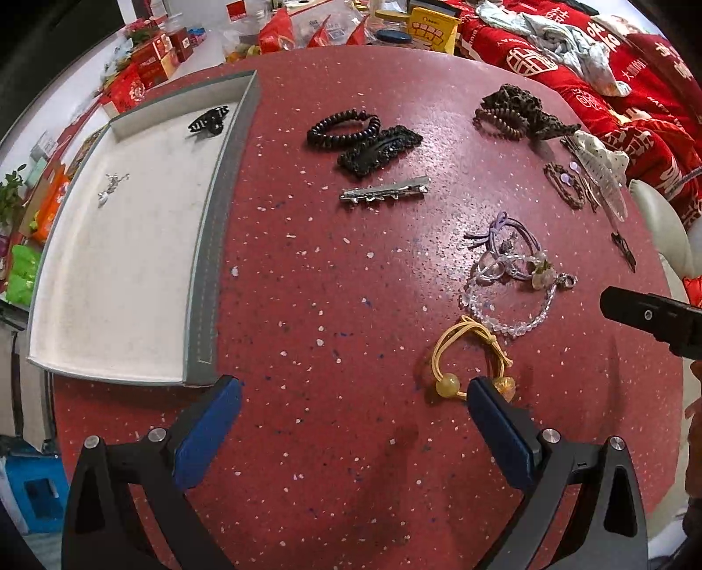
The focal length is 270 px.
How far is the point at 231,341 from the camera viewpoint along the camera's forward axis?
0.146 metres

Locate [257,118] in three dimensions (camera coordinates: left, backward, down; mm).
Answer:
(93, -207, -176)

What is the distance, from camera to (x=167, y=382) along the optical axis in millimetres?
103

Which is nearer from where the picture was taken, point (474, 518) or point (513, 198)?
point (474, 518)

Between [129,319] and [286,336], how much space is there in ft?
0.395

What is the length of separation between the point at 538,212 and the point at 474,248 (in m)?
0.090

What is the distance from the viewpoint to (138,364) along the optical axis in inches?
5.28

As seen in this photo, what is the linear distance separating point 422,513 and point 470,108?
37.4 centimetres

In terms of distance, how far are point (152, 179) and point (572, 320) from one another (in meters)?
0.375

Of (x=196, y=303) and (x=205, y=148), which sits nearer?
(x=196, y=303)

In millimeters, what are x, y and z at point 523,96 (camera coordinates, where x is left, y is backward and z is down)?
(-193, -195, -232)

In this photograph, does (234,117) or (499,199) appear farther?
(499,199)

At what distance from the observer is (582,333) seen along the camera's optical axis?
15.7cm

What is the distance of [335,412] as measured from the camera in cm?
13.7

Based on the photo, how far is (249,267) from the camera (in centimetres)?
16.0

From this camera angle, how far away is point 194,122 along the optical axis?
182 millimetres

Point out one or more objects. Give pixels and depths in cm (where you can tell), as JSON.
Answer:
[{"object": "yellow hair tie", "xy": [472, 355]}, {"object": "silver clip", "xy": [384, 193], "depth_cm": 17.3}, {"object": "speckled red table", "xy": [316, 316], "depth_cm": 15.3}, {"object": "black coil tie", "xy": [342, 127]}, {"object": "black lace clip", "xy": [380, 149]}, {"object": "white tray", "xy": [119, 281]}]

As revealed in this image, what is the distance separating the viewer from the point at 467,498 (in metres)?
0.122
